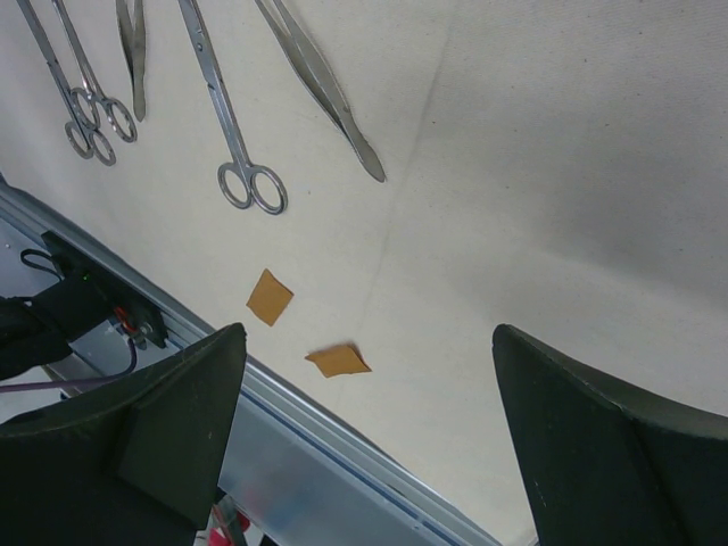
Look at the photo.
distance from the surface at (572,375) to the surface at (132,154) is roughly 32 centimetres
From the lens, the surface at (654,257) is about 15 centimetres away.
Seen from the camera, the surface at (371,345) lies at a depth of 27 centimetres.
Ranking the surface at (231,396) and the surface at (330,378) by depth, the farther comes out as the surface at (330,378).
The surface at (132,154) lies at roughly 31 centimetres from the camera.
The straight-line distance between the surface at (231,396) and the surface at (330,378) is 20 centimetres.
With the surface at (572,375) set to zero depth, the surface at (530,56) sits at 4 centimetres.
The distance of the surface at (654,257) from the surface at (371,345) is about 16 centimetres.
